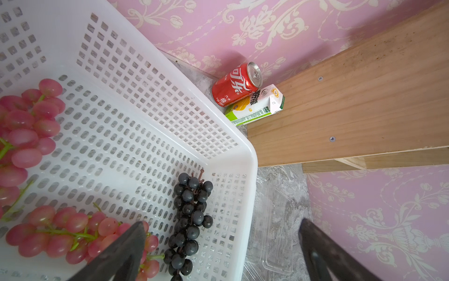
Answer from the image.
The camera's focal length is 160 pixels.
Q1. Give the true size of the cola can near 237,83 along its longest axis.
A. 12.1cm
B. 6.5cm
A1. A. 12.1cm

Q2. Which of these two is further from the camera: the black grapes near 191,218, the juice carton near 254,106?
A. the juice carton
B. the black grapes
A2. A. the juice carton

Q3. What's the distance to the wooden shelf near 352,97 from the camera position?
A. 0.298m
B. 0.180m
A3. A. 0.298m

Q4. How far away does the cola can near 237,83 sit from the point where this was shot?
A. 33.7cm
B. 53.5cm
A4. A. 33.7cm

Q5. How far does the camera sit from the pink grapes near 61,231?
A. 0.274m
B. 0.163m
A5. B. 0.163m

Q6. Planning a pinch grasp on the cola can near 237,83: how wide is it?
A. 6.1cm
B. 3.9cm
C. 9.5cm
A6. A. 6.1cm

